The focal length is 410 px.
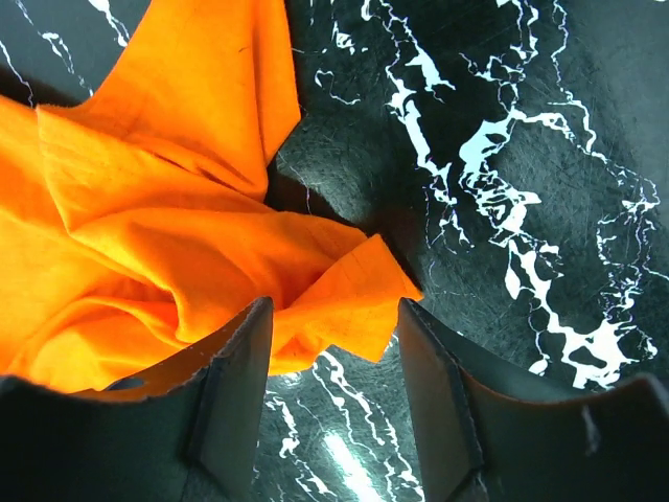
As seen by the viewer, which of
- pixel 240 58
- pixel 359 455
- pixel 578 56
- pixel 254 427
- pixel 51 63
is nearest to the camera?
pixel 254 427

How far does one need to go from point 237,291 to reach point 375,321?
6.2cm

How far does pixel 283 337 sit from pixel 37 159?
0.525 ft

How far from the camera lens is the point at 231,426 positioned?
0.092m

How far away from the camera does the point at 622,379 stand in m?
0.201

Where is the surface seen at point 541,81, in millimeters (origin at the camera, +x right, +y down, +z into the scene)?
(81, -70, 162)

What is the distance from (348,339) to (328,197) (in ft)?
0.228

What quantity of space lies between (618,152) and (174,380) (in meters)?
0.182

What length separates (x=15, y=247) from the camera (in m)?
0.253

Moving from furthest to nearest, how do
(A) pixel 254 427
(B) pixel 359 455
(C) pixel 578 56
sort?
1. (B) pixel 359 455
2. (C) pixel 578 56
3. (A) pixel 254 427

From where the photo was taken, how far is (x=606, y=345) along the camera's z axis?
19.7 cm

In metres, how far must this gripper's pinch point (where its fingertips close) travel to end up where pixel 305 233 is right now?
0.056

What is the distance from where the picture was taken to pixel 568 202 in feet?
0.580

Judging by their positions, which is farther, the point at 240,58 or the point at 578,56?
the point at 240,58

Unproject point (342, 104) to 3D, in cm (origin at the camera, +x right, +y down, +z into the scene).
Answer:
(0.2, -6.8, 18.4)

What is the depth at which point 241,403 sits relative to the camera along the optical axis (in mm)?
101

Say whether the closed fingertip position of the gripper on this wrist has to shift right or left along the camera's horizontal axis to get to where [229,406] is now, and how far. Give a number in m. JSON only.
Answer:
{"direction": "left", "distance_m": 0.023}

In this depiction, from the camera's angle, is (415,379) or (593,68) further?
(593,68)

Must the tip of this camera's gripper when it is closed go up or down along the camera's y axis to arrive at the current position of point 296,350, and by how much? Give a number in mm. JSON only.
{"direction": "down", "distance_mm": 28}

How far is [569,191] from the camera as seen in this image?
175 mm

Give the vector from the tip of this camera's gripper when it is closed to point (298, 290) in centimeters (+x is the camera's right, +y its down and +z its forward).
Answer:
(-1.7, -0.3, 4.0)

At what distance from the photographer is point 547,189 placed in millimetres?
177

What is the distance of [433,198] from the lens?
0.190 meters

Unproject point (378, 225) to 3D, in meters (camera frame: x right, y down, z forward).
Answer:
(0.020, -0.015, 0.202)

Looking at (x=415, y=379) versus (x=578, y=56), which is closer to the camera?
(x=415, y=379)

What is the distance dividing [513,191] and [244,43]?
134 millimetres

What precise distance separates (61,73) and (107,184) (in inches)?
3.07
